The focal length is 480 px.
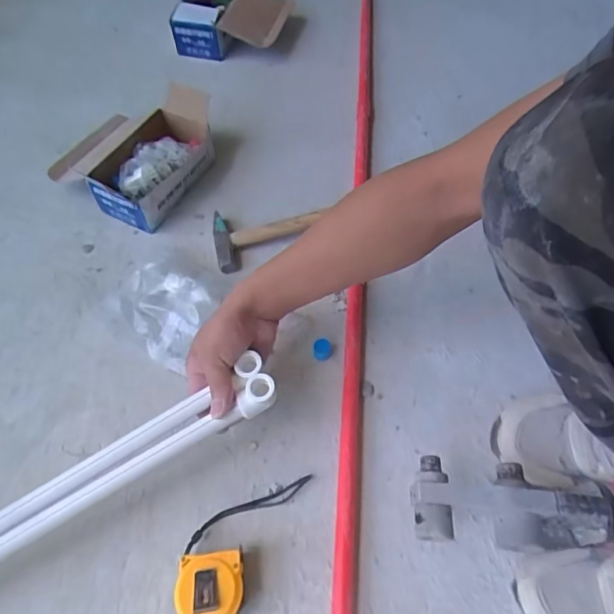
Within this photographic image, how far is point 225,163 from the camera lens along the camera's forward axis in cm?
84.3

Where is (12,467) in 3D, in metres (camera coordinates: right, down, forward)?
(-0.336, 0.182, 0.564)

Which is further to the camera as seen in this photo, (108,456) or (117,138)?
(117,138)

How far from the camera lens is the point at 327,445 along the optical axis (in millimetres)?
563

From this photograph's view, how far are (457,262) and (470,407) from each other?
0.202m

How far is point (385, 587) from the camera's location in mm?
490

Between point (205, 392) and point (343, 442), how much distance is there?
6.45 inches

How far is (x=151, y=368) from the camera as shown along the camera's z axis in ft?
2.003

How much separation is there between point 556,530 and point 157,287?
20.88 inches

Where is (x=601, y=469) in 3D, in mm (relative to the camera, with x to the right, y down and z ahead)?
(292, 161, 481)

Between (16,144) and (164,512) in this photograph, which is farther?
(16,144)

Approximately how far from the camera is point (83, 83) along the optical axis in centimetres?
100.4

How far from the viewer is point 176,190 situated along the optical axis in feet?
2.386

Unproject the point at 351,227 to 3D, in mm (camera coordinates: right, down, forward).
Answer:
(42, -76, 453)

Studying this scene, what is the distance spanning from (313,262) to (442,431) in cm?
26.2

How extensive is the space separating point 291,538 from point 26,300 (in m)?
0.480

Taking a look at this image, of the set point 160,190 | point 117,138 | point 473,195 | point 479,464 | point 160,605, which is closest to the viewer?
point 473,195

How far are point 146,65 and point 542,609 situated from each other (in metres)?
1.108

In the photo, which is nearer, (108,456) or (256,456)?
(108,456)

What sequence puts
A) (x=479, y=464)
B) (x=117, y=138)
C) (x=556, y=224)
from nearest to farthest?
1. (x=556, y=224)
2. (x=479, y=464)
3. (x=117, y=138)

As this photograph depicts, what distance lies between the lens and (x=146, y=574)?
50.6 centimetres

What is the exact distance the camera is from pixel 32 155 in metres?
0.832

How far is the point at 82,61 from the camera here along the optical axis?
98.6 centimetres
